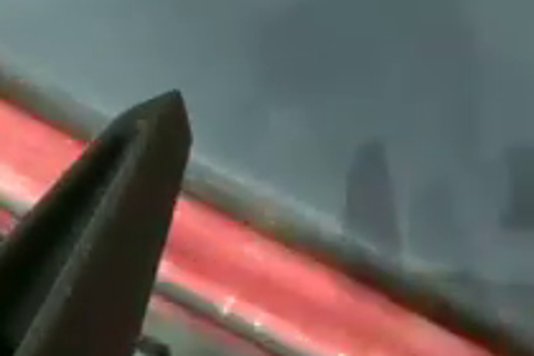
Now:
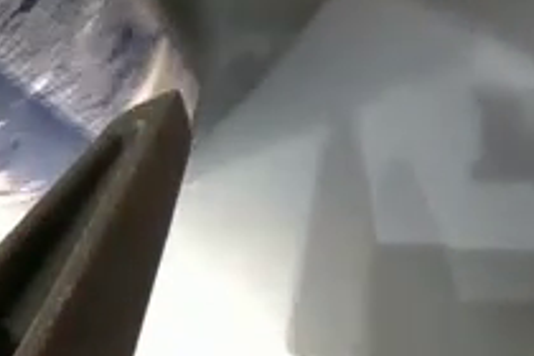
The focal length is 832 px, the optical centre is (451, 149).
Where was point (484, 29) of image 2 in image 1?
out of view
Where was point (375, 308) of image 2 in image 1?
out of view
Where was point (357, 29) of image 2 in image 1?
out of view
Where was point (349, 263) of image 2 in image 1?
out of view
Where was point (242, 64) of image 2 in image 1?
out of view
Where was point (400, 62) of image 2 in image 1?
out of view
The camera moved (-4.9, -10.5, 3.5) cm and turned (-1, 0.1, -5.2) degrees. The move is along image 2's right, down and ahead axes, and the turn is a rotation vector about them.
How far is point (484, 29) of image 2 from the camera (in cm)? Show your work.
Same point in image 1: out of view, so can't triangulate
Depth: about 25.4 cm
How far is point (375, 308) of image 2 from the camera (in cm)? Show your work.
Same point in image 1: out of view, so can't triangulate
Depth: about 22.3 cm
